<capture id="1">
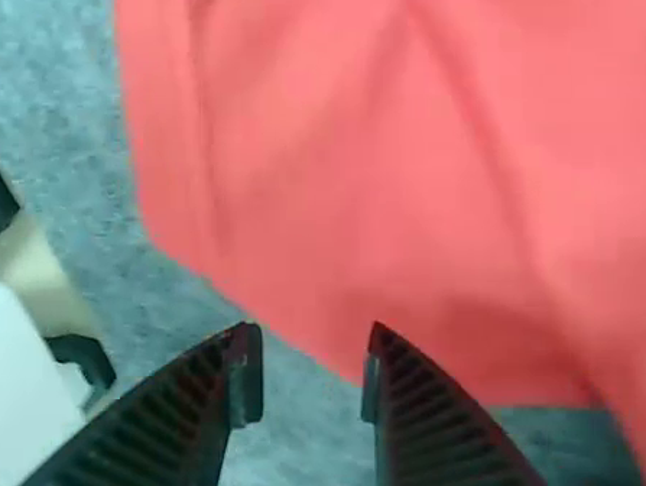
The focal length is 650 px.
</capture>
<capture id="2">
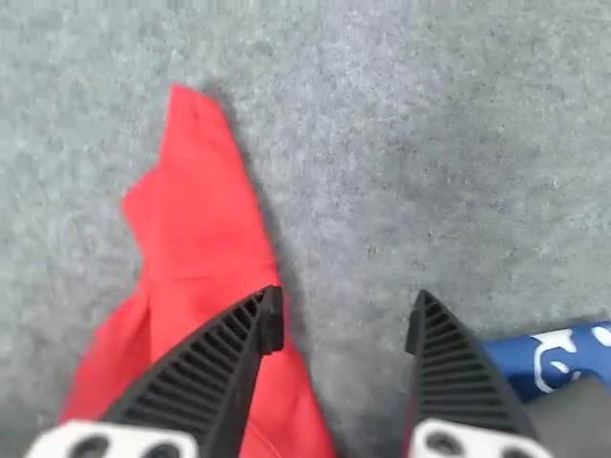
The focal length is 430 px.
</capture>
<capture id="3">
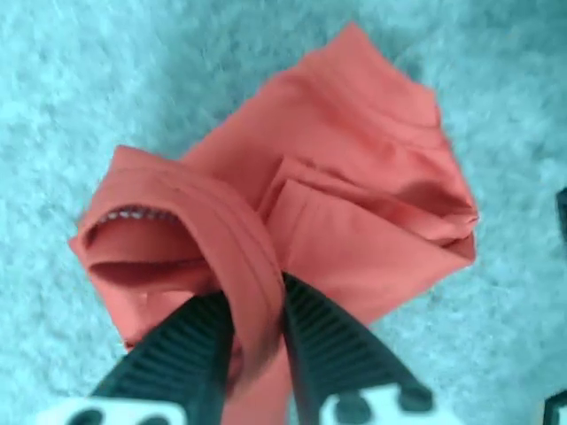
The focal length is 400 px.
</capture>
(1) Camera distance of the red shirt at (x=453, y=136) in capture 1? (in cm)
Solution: 14.6cm
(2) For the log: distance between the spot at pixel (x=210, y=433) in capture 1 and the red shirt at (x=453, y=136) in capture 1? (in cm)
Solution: 8.2cm
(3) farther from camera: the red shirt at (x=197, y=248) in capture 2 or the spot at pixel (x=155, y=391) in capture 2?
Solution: the red shirt at (x=197, y=248) in capture 2
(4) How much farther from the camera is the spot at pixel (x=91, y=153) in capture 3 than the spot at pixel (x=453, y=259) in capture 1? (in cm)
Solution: 2.8cm
